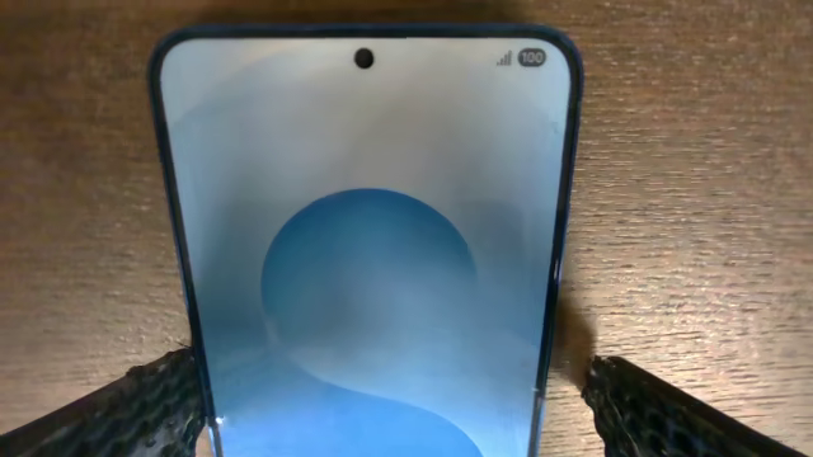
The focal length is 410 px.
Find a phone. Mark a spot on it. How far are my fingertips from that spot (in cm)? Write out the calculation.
Where the fingertips would meet: at (403, 375), depth ≈ 9.5 cm
Phone: at (369, 141), depth ≈ 7.2 cm
Forward = object depth - fingertip depth = 7.2 - 9.5 = -2.3 cm
Right of the fingertips ≈ -0.6 cm
Down from the fingertips ≈ -4.9 cm
Straight-line distance = sqrt(forward^2 + right^2 + down^2) = sqrt((-2.3)^2 + (-0.6)^2 + (-4.9)^2) = 5.4 cm
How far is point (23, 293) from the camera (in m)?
0.09
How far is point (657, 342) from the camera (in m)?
0.10
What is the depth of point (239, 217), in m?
0.08
